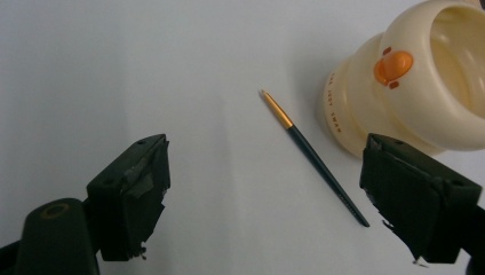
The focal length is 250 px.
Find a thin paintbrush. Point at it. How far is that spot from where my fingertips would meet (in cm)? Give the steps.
Where the fingertips would meet: at (261, 151), depth ≈ 11.2 cm
Thin paintbrush: at (313, 156), depth ≈ 21.4 cm
Forward = object depth - fingertip depth = 21.4 - 11.2 = 10.2 cm
Right of the fingertips ≈ 5.3 cm
Down from the fingertips ≈ 1.0 cm
Distance = √(forward² + right² + down²) = √(10.2² + 5.3² + 1.0²) = 11.5 cm
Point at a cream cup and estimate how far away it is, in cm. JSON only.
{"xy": [412, 86], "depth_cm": 14.4}
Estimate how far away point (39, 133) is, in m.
0.171
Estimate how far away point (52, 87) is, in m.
0.179
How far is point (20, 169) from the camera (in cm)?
16.4
